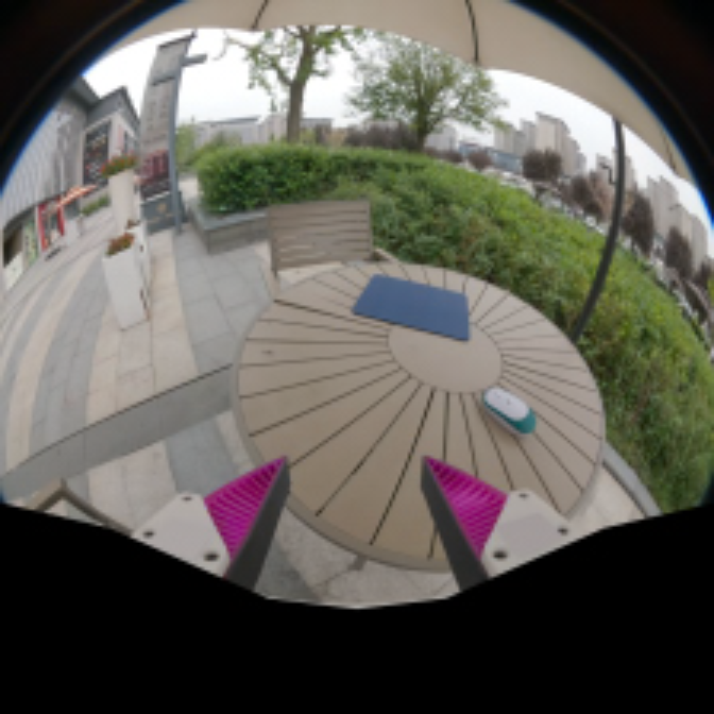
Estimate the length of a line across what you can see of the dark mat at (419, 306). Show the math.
Actual size ≈ 24.9 cm
Edges: (364, 293), (466, 318)
Size in pixels = √((466 − 364)² + (318 − 293)²) = 105 px
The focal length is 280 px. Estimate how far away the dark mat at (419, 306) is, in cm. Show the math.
Depth = focal length × actual size / size in pixels = 280 × 24.9 / 105 = 66.4 cm
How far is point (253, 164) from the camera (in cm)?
251.2
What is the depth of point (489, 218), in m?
2.001
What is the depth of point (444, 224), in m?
2.131
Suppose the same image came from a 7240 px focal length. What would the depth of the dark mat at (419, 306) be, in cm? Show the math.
Depth = focal length × actual size / size in pixels = 7240 × 24.9 / 105 = 1716.9 cm
